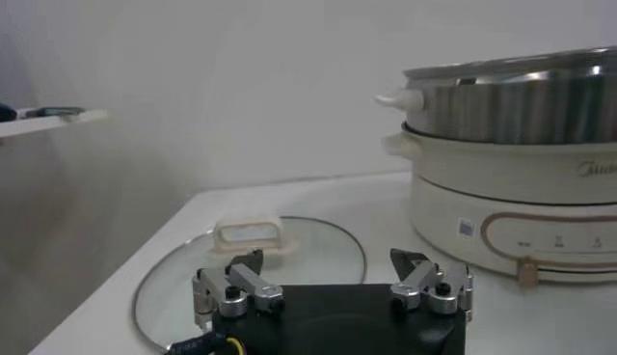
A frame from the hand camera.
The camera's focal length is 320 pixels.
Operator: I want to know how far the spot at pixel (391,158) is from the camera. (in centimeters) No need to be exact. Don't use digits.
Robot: Seventy-two centimetres
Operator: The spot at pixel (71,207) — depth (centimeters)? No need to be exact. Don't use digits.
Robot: Seventy-nine centimetres
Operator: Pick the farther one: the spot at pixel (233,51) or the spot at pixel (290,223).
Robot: The spot at pixel (233,51)
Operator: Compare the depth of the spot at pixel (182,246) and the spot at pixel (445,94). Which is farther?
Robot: The spot at pixel (182,246)
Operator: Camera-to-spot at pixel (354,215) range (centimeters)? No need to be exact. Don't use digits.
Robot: Fifty-three centimetres
